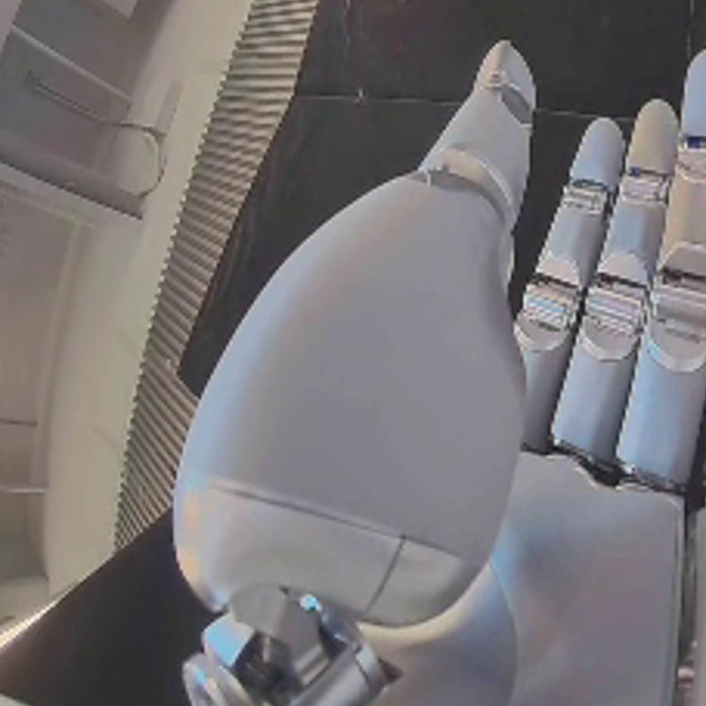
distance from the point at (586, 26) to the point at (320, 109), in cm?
approx 69.0 cm
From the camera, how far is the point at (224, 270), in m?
Looks like 1.192 m.
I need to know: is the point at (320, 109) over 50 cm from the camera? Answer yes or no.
Yes
